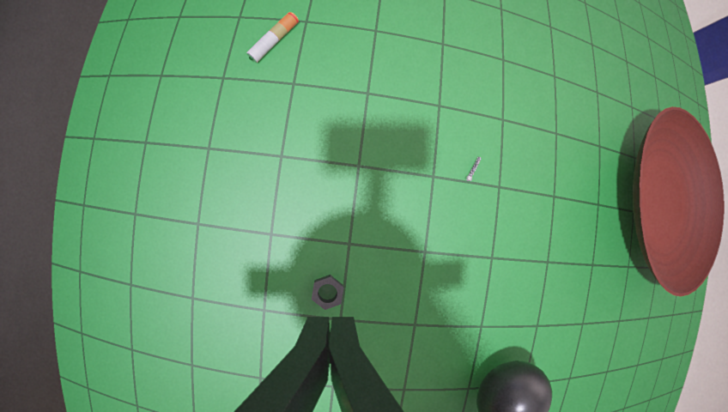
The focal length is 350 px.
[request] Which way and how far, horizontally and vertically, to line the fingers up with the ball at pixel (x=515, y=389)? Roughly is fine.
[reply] Right: 113 mm; down: 84 mm
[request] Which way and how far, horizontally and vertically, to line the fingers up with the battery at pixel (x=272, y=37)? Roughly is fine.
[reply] Left: 48 mm; up: 142 mm
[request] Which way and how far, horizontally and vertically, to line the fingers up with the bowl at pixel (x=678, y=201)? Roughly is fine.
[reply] Right: 353 mm; up: 22 mm
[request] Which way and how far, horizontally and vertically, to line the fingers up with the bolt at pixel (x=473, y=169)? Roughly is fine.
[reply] Right: 93 mm; up: 48 mm
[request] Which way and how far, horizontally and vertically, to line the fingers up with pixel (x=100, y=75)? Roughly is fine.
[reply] Left: 197 mm; up: 132 mm
